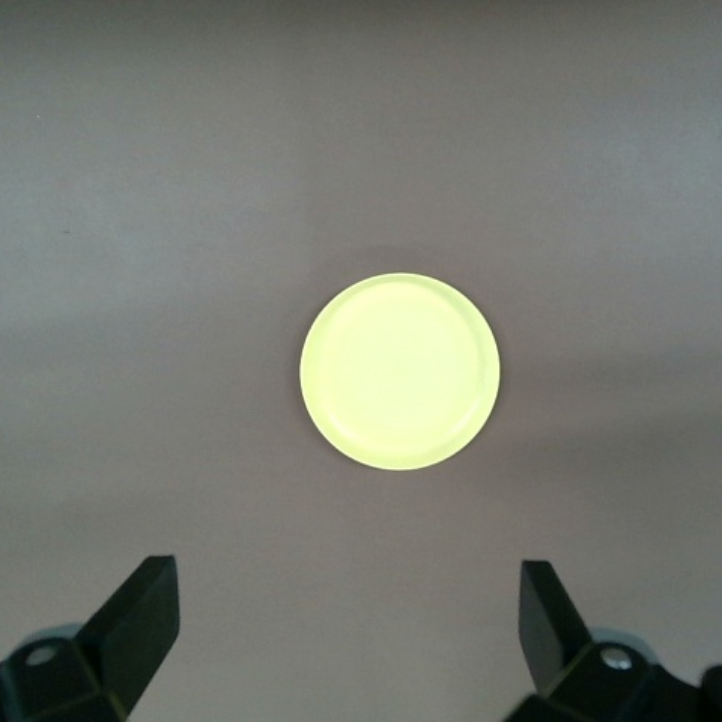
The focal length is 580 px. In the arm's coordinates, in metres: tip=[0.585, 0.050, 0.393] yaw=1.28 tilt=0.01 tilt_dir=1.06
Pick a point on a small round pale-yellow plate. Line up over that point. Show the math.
Small round pale-yellow plate: pixel (400, 369)
Spot straight below the gripper: (372, 378)
Gap right in the image ~ 0.026 m
Gap up in the image ~ 0.009 m
Image right, in the arm's axes = (cos(yaw), sin(yaw)) = (cos(1.28), sin(1.28)) = (0.287, 0.958)
Image up, in the arm's axes = (-sin(yaw), cos(yaw)) = (-0.958, 0.287)
Move = gap right * image right + gap up * image up = 0.026 * (0.287, 0.958) + 0.009 * (-0.958, 0.287) = (-0.001, 0.027) m
New position = tip + move = (0.585, 0.050) + (-0.001, 0.027) = (0.584, 0.077) m
Distance to move = sqrt((-0.001)**2 + 0.027**2) = 0.027 m
Already lined up (within 0.02 m)? 0.027 >= 0.02, so no
